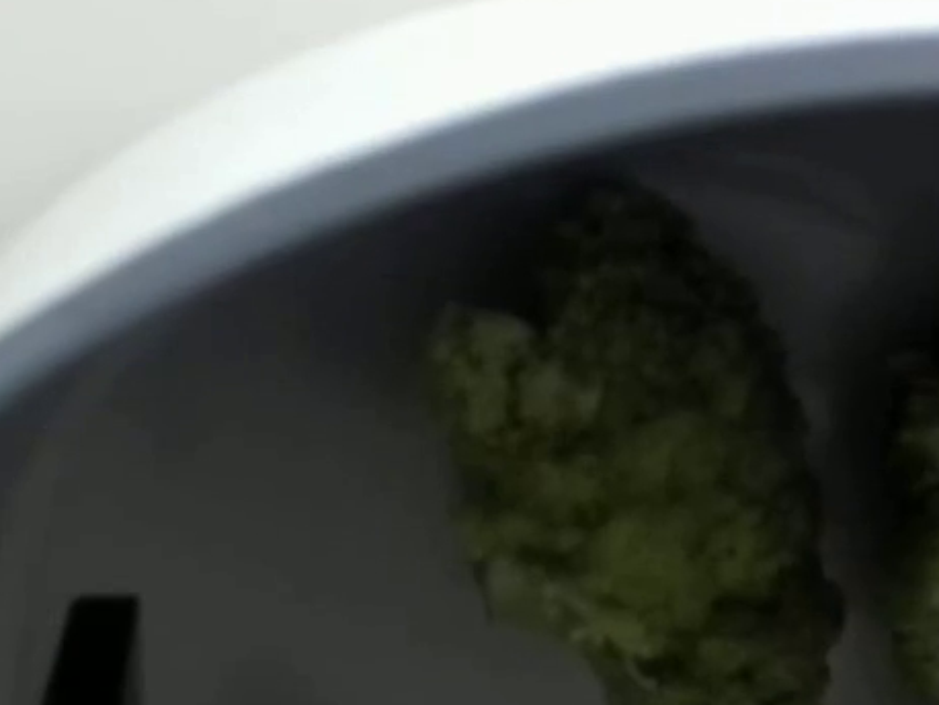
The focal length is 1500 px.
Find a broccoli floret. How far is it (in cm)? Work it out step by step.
Location: (614, 402)
Edges: (464, 542), (803, 419)
Size in the image = sqrt((803 - 464)**2 + (542 - 419)**2) = 361 px
Actual size ~ 4.2 cm
Distance from the camera = focal length * actual size / size in the image = 1500 * 4.2 / 361 = 17.5 cm
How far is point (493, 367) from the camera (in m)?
0.176
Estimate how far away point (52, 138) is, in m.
0.196
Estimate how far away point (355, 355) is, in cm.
19.6
